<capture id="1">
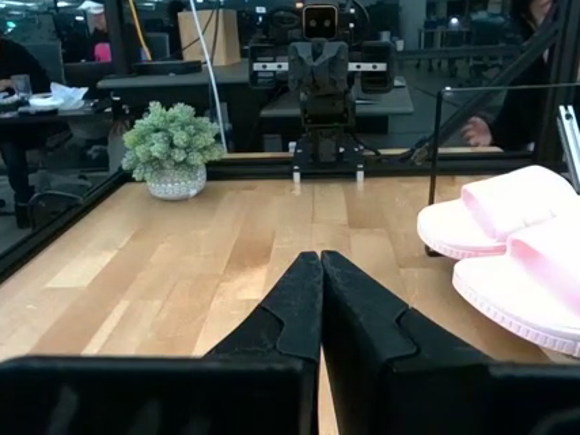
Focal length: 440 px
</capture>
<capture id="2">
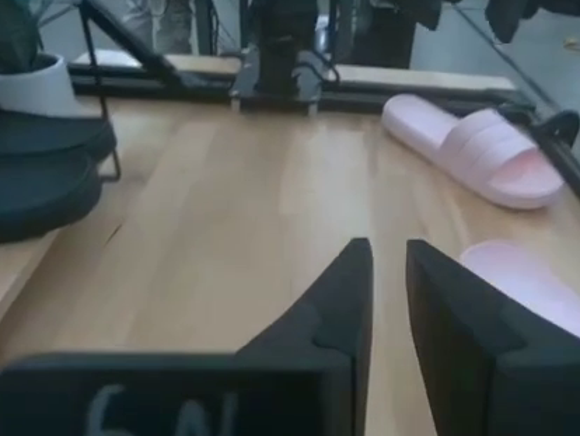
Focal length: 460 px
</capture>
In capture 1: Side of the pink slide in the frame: right.
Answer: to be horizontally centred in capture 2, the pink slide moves left.
